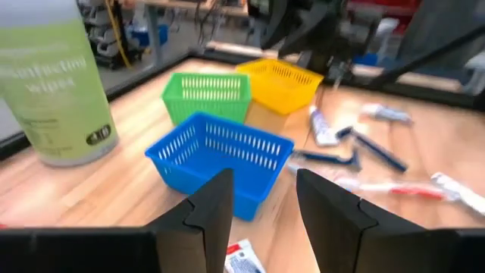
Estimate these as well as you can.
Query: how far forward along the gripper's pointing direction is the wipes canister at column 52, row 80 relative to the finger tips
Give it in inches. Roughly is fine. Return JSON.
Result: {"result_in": 7}
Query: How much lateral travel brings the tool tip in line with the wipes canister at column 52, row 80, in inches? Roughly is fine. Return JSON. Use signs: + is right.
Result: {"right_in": -9}
